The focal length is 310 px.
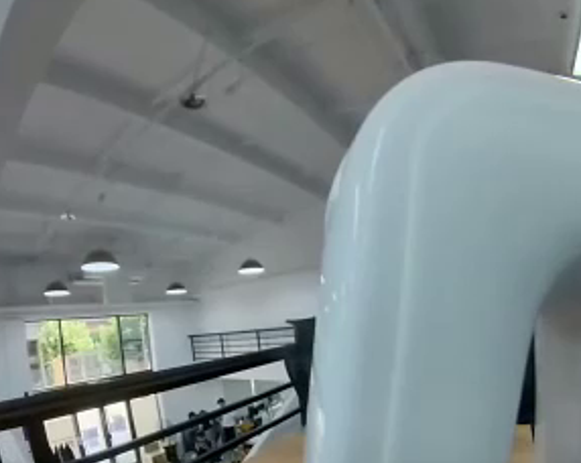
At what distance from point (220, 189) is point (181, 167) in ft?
3.381

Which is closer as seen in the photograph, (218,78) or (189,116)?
(218,78)

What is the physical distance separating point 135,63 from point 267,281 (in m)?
4.779

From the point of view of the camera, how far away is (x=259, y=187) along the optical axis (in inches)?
232.69

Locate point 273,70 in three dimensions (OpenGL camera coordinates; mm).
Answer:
(-206, 1611, -3090)

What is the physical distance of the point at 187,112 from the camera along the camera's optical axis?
12.648 feet

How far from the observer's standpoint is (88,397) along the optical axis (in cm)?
85.7

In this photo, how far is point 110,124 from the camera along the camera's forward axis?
12.216 feet

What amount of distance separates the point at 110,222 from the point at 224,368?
5.146m

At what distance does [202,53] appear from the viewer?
112.36 inches

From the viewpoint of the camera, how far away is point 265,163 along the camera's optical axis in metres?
5.018

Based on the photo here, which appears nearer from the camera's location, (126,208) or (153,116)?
(153,116)

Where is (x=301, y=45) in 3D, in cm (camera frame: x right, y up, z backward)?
(5.1, 175.3, -285.1)

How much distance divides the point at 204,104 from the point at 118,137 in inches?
87.52

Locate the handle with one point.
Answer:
[415, 403]

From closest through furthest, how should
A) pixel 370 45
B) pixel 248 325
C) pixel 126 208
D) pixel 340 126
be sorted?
pixel 370 45, pixel 340 126, pixel 126 208, pixel 248 325

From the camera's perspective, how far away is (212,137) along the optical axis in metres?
4.259

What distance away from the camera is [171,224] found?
21.342ft
